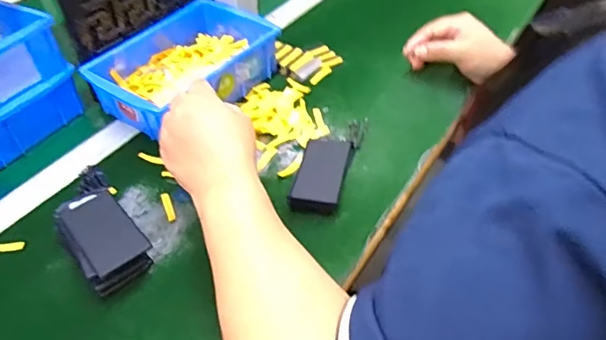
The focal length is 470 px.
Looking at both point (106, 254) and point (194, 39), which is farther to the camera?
point (194, 39)

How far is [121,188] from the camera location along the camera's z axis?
0.479 metres

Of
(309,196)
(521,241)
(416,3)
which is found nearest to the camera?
(521,241)

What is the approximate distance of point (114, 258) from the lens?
0.367m

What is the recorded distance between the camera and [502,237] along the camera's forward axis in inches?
8.23

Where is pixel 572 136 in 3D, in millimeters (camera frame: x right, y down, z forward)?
(115, -14, 202)

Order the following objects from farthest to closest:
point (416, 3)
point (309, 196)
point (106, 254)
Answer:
point (416, 3)
point (309, 196)
point (106, 254)

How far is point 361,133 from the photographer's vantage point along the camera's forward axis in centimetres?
52.8

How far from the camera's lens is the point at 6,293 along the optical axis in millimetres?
401

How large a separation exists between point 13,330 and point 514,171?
15.24 inches

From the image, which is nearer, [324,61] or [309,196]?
[309,196]

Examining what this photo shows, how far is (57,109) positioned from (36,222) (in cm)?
15.3

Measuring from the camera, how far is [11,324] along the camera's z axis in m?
0.382

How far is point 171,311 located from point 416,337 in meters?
0.225

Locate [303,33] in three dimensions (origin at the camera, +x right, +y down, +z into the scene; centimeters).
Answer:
(0.1, -20.0, 69.3)

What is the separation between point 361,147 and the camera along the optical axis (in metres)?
0.511

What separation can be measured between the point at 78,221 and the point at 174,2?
0.330 m

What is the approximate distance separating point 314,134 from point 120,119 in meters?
0.227

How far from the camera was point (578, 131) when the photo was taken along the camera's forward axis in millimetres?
202

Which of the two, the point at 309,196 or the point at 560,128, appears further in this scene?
the point at 309,196

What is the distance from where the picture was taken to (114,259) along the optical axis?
1.203 feet

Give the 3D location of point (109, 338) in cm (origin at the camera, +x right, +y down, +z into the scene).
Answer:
(-15.1, 13.2, 36.9)

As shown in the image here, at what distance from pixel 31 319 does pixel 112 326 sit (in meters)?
0.069
